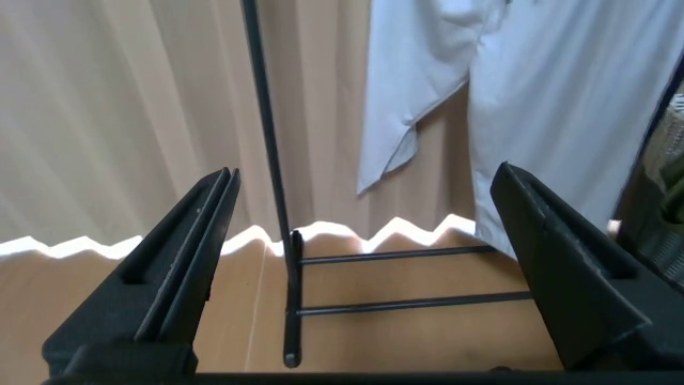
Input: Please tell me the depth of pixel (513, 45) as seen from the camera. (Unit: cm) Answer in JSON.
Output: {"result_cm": 55.5}
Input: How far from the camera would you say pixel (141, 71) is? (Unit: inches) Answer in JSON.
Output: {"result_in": 30.8}
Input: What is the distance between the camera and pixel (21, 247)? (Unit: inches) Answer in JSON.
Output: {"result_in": 44.0}
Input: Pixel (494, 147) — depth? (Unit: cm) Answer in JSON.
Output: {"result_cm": 67.0}
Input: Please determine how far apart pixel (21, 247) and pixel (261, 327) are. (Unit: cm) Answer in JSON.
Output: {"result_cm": 88.2}
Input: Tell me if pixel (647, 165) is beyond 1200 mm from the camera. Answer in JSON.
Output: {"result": false}
